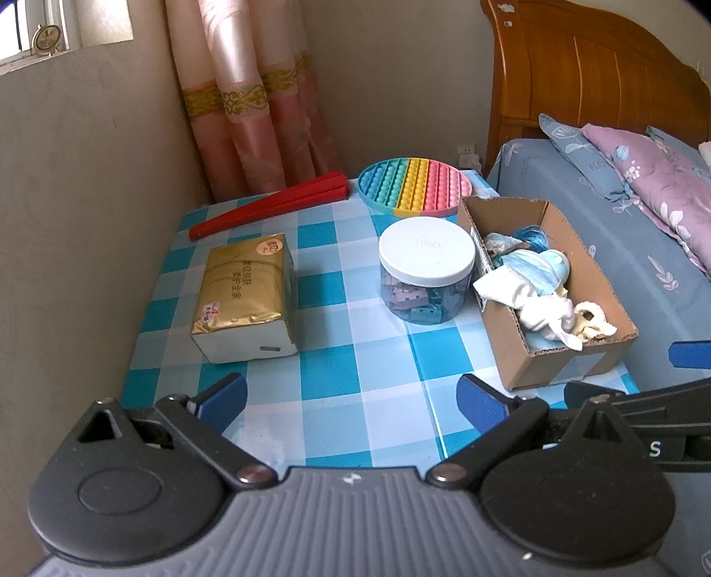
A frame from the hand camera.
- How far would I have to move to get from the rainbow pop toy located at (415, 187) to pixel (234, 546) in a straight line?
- Estimated: 531 mm.
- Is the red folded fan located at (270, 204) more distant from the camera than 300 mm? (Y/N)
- Y
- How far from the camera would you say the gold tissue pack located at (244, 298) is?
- Estimated at 296 mm.
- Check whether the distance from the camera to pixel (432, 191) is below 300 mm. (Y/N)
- N
